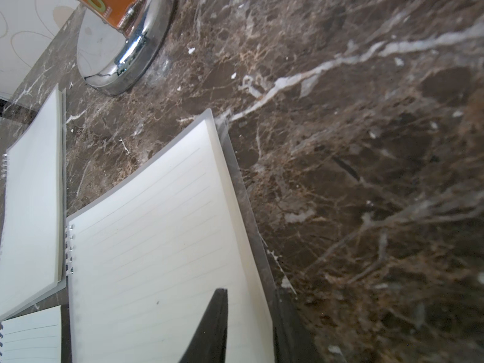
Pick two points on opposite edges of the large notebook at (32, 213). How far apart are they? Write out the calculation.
Physical size ≈ 26.2 cm
Edges: (28, 306), (38, 112)
Size in pixels = √((38 - 28)² + (306 - 112)²) = 194 px
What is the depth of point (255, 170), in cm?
12.3
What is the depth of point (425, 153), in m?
0.085
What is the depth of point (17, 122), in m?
0.400
